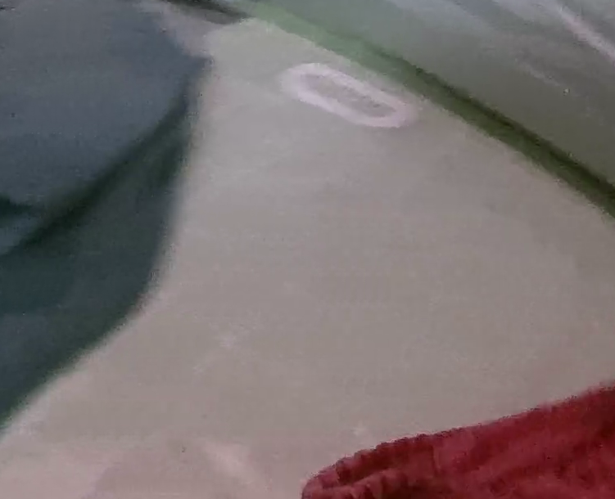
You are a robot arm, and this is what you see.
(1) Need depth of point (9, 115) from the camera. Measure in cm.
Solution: ~27.1 centimetres
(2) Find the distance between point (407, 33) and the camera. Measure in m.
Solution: ~0.443 metres
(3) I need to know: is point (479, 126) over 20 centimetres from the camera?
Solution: yes
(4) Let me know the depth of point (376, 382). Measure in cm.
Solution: ~27.3 centimetres
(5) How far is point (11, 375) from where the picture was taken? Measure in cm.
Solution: ~22.7 centimetres
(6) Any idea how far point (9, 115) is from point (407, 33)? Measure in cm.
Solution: ~29.0 centimetres
